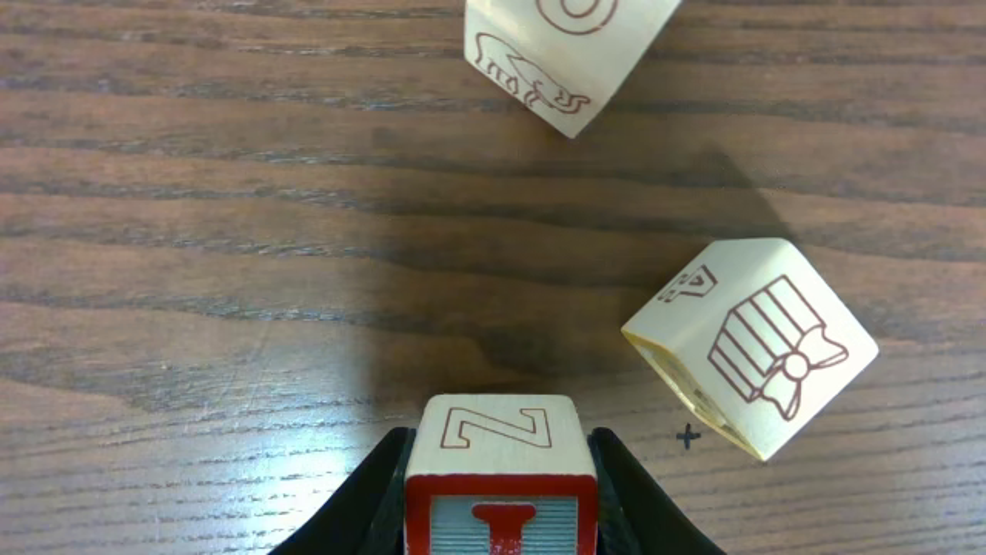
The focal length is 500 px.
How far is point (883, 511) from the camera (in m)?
0.126
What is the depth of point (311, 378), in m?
0.113
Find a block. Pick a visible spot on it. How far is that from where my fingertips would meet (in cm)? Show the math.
Where the fingertips would meet: at (492, 455), depth ≈ 9.5 cm
Block: at (747, 333), depth ≈ 9.0 cm
Ahead = object depth − fingertip depth = 9.0 − 9.5 = -0.5 cm
Right of the fingertips ≈ 4.6 cm
Down from the fingertips ≈ -2.4 cm
Total distance = √(ahead² + right² + down²) = √((-0.5)² + 4.6² + (-2.4)²) = 5.2 cm
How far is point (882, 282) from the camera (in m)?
0.123
